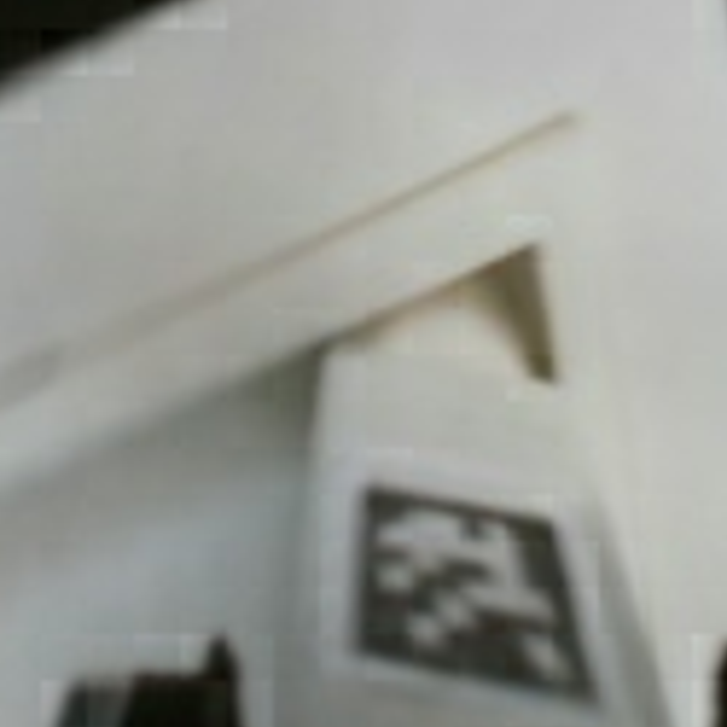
1. what is distance of the spot at pixel <683, 49> to the camera
In m, please.
~0.108 m.
2. is the spot at pixel <276, 665> further away than 0.07 m from cam
Answer yes or no.
Yes.
3. Need to know if the spot at pixel <293, 148> is further from the camera than the spot at pixel <78, 631>. Answer yes or no.
No.
4. Is it the spot at pixel <415, 299> or the spot at pixel <194, 572> that's farther from the camera?
The spot at pixel <194, 572>.
5. Estimate, in the real 3D scene, the distance from the spot at pixel <61, 427> to the spot at pixel <683, 49>. In m, please.
~0.083 m.
6. How far into the scene is the spot at pixel <61, 427>, counting from the camera? In m, please.
~0.122 m.
7. What distance separates the spot at pixel <194, 572> from the spot at pixel <276, 665>? In m, please.
~0.016 m.
8. How far is the spot at pixel <293, 148> located from the spot at pixel <415, 299>? In m, please.
~0.019 m.
